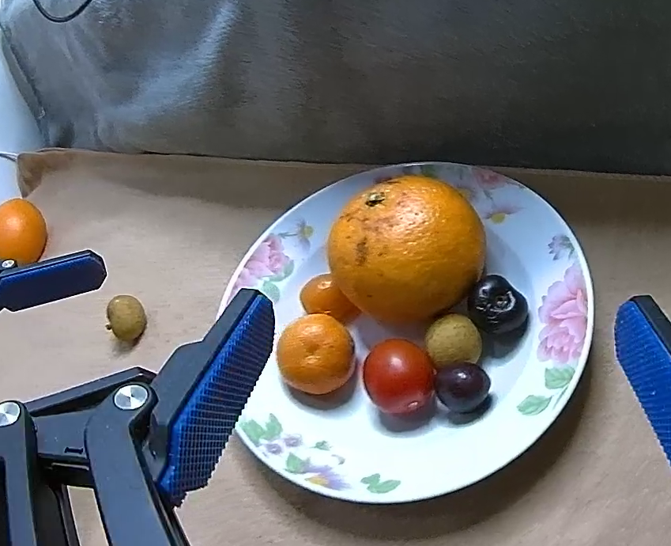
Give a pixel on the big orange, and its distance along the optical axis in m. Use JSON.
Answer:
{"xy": [406, 248], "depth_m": 0.197}

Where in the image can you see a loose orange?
(15, 230)

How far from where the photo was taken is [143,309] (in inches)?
12.25

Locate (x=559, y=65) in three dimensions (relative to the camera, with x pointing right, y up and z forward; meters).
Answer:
(0.098, 0.090, 0.184)

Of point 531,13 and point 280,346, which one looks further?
point 280,346

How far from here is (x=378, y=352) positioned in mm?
204

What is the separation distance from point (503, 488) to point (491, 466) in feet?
0.09

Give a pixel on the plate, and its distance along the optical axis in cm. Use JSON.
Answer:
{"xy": [519, 422], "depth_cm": 16.8}

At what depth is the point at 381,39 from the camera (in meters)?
0.21

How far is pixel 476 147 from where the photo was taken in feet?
0.81

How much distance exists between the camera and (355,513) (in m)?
0.20

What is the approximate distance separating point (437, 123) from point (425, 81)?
1.07 inches

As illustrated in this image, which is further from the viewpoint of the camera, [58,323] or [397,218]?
[58,323]

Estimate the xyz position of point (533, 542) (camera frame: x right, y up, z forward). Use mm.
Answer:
(69, -110, 160)

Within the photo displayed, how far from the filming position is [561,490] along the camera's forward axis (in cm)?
16.7

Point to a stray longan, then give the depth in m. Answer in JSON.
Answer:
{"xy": [127, 319], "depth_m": 0.294}

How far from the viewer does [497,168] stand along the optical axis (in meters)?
0.25

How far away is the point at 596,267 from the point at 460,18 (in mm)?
133

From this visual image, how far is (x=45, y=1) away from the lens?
336mm

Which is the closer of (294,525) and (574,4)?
(574,4)

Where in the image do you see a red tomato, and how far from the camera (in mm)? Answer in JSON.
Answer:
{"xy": [400, 374], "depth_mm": 194}

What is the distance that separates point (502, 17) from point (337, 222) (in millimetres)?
119
